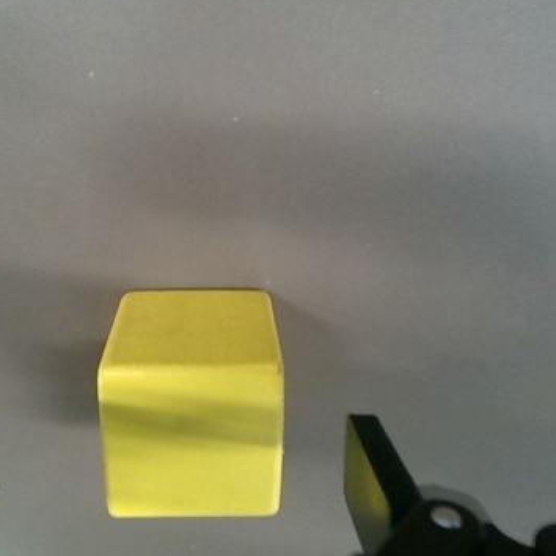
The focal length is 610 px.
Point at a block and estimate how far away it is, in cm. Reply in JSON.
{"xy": [192, 401], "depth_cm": 16.2}
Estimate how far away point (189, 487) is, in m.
0.17
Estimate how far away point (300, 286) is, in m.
0.21
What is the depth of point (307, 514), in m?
0.23
